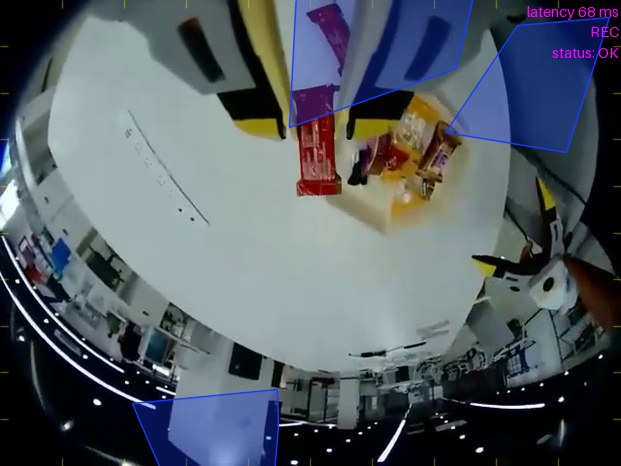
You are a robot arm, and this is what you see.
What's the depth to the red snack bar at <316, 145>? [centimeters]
~13.2 cm.
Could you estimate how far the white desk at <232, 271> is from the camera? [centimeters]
~47.6 cm.
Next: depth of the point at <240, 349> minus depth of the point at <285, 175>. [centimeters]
~192.7 cm.
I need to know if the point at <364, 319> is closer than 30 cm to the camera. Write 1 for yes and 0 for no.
0
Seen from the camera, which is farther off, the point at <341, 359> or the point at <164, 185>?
The point at <341, 359>.
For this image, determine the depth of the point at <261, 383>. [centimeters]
~232.2 cm.
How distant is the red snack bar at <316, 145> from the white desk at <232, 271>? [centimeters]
~43.4 cm.
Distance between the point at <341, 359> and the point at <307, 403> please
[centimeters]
~570.9 cm.
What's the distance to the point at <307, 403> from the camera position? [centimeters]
~450.3 cm.
